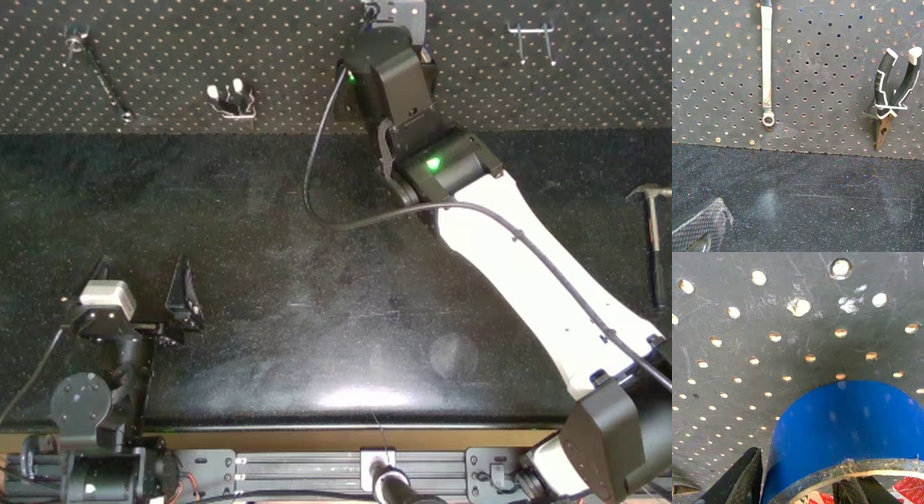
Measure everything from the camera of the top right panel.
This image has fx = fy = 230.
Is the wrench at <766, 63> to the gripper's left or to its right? left
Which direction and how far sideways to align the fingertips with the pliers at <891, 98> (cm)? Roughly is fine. right: 7
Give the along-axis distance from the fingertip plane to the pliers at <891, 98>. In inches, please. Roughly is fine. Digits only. 9
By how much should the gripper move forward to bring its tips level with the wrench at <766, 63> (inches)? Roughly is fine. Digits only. 9
